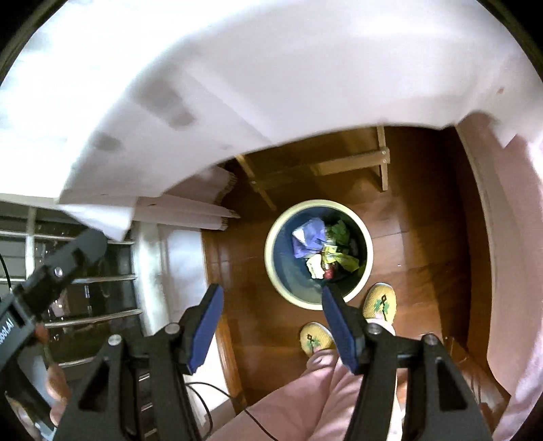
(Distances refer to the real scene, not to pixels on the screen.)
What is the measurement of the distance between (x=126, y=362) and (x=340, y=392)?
1.517 ft

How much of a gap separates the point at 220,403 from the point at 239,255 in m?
0.652

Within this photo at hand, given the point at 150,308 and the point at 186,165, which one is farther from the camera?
the point at 150,308

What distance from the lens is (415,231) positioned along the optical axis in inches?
21.57

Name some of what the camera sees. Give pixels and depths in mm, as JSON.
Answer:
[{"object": "purple wrapper", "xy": [309, 239], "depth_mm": 543}, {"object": "round bin", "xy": [271, 261], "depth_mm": 485}, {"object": "white tablecloth", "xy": [237, 84], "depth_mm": 105}]

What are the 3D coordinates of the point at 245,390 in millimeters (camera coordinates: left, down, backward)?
(127, 738, -764)

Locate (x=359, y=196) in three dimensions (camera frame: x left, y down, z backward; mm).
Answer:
(-284, -117, -626)

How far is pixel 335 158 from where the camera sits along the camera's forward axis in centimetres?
51.4

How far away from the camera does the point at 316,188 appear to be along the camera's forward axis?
2.245ft

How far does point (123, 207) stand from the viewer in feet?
0.988

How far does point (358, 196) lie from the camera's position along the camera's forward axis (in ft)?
2.059

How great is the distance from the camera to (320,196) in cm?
67.8

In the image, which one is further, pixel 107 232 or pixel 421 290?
pixel 421 290

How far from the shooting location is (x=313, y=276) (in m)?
0.633

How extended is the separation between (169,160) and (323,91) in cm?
15.7

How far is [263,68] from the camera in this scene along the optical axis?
93mm

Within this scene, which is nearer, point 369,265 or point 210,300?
point 210,300

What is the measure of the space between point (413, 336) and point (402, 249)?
1.020 ft
